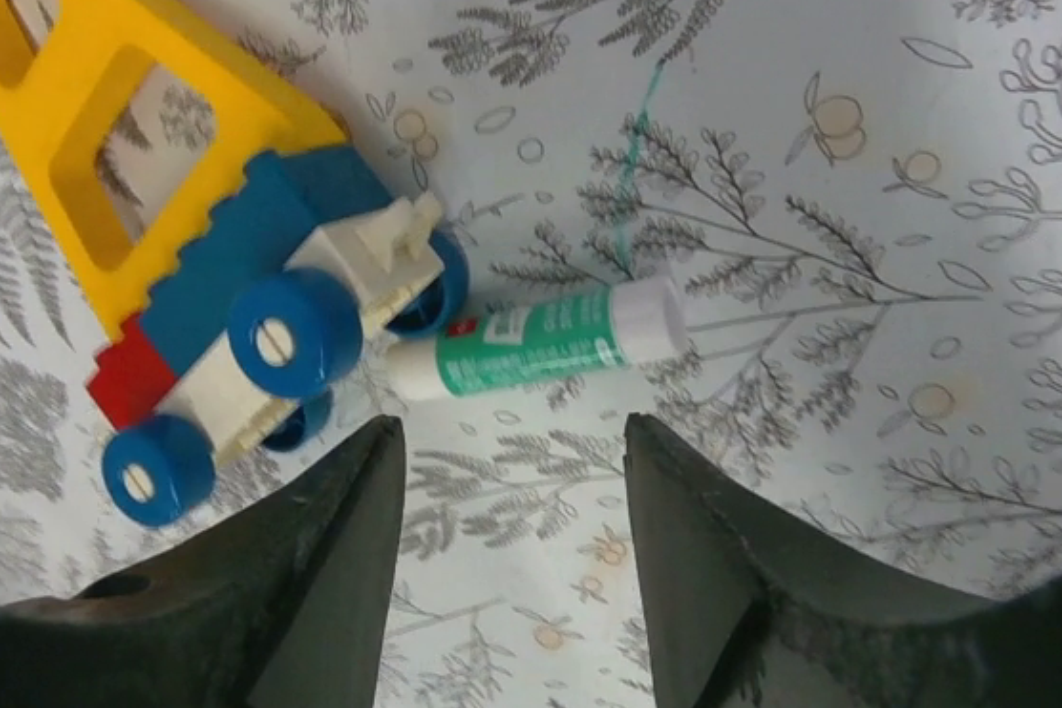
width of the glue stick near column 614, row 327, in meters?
0.017 m.
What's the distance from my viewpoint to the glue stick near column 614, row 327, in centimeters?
18.8 cm.
